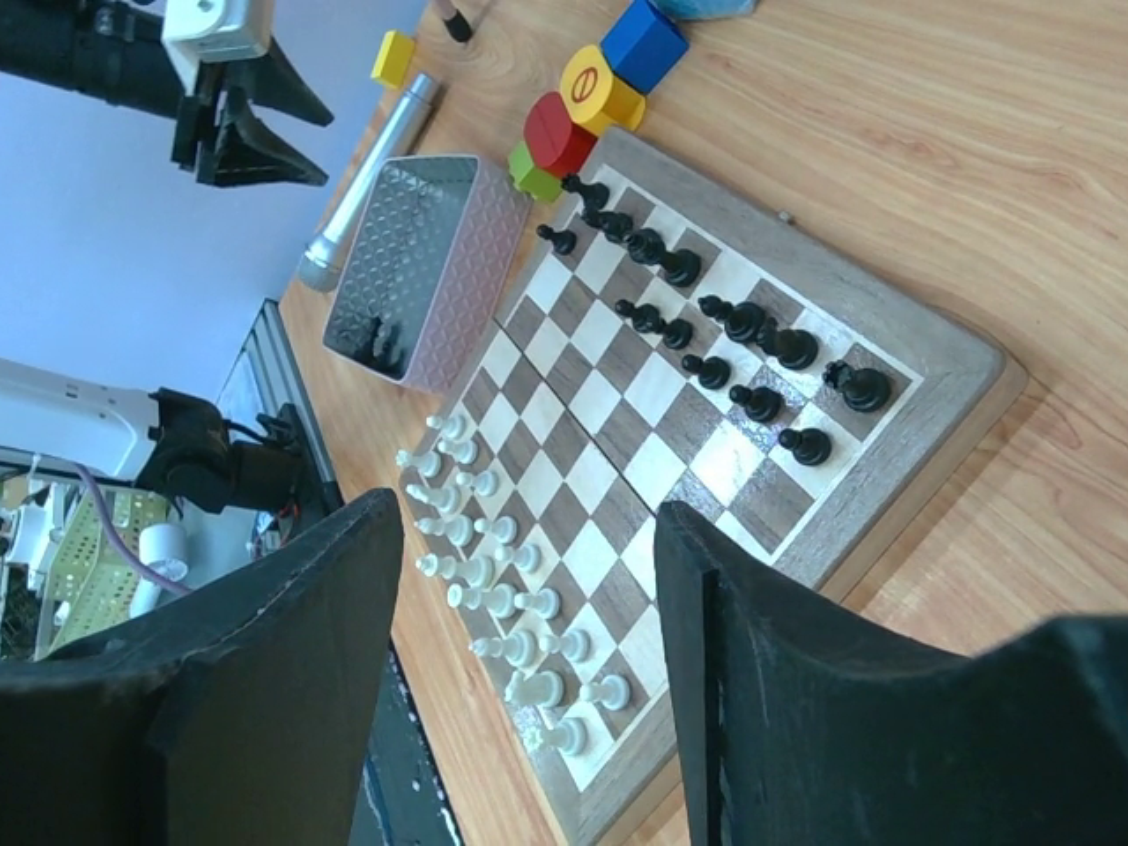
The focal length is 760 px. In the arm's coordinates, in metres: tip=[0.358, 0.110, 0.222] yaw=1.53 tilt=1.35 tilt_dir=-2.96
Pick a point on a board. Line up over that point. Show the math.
Board: at (732, 441)
Spot straight below the gripper: (927, 608)
Error right in the image ≈ -0.063 m
Error up in the image ≈ 0.076 m
Image right, in the arm's axes = (cos(yaw), sin(yaw)) = (cos(1.53), sin(1.53)) = (0.041, 0.999)
Image up, in the arm's axes = (-sin(yaw), cos(yaw)) = (-0.999, 0.041)
Move = error right · image right + error up · image up = -0.063 · (0.041, 0.999) + 0.076 · (-0.999, 0.041) = (-0.079, -0.060) m
Goal = tip + move = (0.358, 0.110) + (-0.079, -0.060) = (0.279, 0.050) m
Distance to move = √((-0.079)² + (-0.060)²) = 0.099 m
Already lined up (within 0.02 m)? 0.099 ≥ 0.02, so no
